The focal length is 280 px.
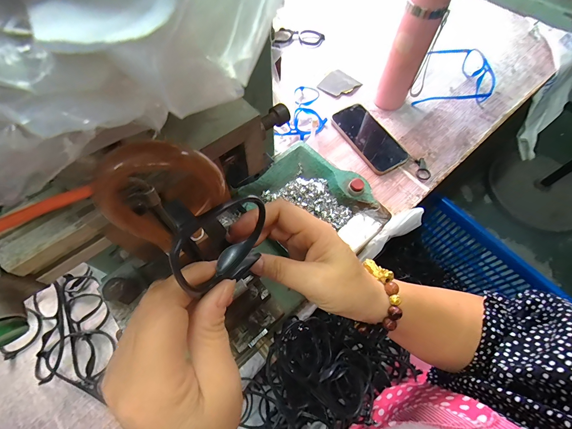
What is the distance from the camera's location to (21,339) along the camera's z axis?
37.3cm

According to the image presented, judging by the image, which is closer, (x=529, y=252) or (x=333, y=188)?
(x=333, y=188)

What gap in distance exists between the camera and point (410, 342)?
285mm

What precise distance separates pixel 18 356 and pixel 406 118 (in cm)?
74.6

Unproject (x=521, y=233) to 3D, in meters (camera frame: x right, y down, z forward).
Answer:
(1.119, 0.091, 1.328)

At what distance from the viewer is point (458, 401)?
0.254 metres

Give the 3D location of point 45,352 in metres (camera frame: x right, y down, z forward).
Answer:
(-0.305, 0.175, 0.354)

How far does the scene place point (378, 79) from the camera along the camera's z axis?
571mm

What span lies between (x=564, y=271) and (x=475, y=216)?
1.359 feet

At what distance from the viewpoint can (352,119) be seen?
0.551m

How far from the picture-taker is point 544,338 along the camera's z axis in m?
0.250

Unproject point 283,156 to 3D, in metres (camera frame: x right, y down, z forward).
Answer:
(-0.004, -0.092, 0.440)

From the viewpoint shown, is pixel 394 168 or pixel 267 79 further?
pixel 394 168

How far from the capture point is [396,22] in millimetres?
467

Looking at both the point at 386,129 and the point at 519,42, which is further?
the point at 519,42

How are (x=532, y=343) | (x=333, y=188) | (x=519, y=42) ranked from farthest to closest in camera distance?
1. (x=519, y=42)
2. (x=333, y=188)
3. (x=532, y=343)

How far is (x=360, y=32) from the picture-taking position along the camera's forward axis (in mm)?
561

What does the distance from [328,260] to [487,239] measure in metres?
0.844

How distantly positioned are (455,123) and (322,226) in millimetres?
509

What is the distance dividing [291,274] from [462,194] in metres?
1.415

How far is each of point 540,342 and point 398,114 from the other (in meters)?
0.465

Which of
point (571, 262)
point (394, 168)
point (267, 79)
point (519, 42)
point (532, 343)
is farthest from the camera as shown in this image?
point (571, 262)

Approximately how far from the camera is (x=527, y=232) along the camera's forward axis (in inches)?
52.33
